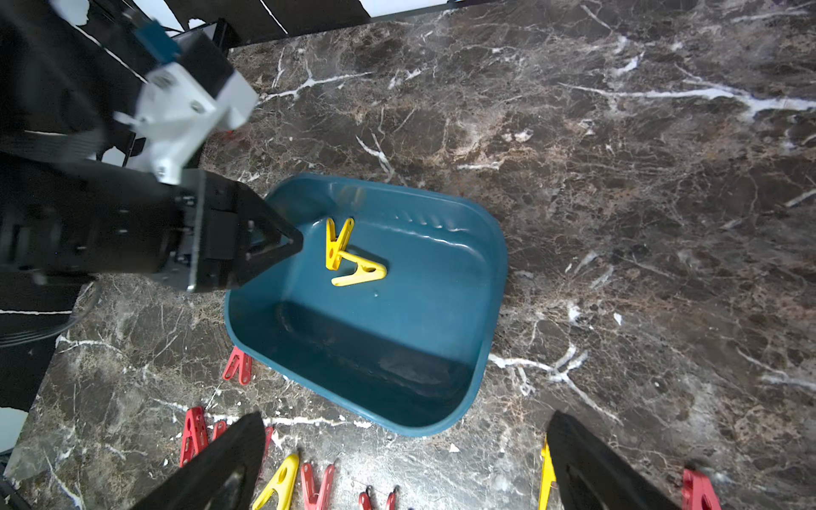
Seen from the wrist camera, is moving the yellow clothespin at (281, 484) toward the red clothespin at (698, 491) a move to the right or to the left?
Right
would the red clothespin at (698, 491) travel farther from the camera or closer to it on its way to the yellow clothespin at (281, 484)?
Farther
